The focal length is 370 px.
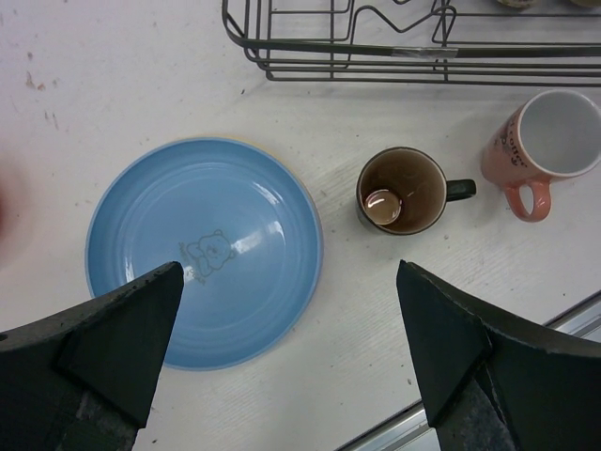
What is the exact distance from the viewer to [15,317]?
0.35 metres

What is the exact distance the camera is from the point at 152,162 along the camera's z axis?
0.32m

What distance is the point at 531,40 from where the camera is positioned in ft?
1.22

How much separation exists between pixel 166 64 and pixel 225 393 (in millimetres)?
331

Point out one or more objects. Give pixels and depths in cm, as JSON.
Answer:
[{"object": "pink mug", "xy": [548, 141], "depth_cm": 31.6}, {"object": "light blue plate", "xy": [201, 249], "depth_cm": 33.1}, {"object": "brown mug", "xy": [404, 190], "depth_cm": 33.4}]

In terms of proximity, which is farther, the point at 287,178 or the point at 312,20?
the point at 312,20

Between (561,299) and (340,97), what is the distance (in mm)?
287

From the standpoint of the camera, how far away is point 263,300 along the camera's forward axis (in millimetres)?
326

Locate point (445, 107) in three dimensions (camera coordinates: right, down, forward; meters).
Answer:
(0.140, -0.121, 0.365)

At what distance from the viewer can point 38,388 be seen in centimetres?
7.1

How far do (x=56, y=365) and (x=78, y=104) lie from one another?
380mm

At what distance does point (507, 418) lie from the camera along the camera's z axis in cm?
7.7

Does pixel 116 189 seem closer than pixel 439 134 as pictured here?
Yes

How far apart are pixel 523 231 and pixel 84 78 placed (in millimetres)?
467

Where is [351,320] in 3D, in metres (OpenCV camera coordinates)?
(0.042, 0.086, 0.342)

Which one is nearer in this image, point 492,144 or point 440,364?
point 440,364

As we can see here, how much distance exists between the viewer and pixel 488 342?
0.08 meters

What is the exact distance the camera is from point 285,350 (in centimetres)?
34.0
